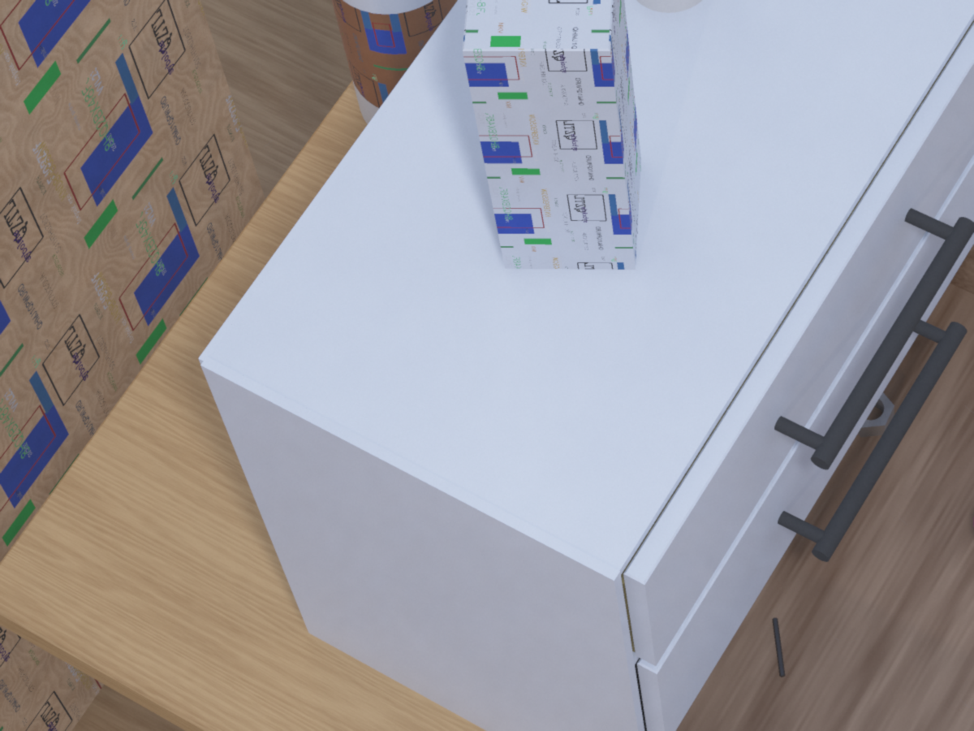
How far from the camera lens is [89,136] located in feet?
7.464

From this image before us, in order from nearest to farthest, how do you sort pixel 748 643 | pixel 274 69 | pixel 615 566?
1. pixel 615 566
2. pixel 748 643
3. pixel 274 69

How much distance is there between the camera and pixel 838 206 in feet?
4.822

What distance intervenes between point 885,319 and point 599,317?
0.713 ft

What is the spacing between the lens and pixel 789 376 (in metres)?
1.460

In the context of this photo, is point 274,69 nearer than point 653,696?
No

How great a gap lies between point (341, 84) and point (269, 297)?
161.1cm

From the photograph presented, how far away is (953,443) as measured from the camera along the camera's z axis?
5.828 ft

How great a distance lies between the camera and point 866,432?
1779mm

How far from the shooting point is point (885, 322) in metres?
1.596

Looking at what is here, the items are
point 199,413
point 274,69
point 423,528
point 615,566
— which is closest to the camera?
point 615,566

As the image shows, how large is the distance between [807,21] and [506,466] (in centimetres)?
30.2

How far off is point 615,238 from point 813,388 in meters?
0.155

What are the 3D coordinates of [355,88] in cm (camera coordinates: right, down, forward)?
(-8.7, -18.5, 191.3)

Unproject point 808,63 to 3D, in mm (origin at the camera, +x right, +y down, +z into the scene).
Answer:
(170, -159, 1513)

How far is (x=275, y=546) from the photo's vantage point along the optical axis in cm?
165.6

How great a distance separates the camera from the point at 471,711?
1710mm

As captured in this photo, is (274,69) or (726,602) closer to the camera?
(726,602)

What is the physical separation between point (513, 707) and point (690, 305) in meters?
0.318

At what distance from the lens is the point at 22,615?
5.894 ft

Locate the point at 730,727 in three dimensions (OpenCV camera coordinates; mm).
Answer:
(145, 215, 1704)

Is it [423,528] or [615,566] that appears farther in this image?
[423,528]

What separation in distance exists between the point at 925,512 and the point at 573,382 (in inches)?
15.68
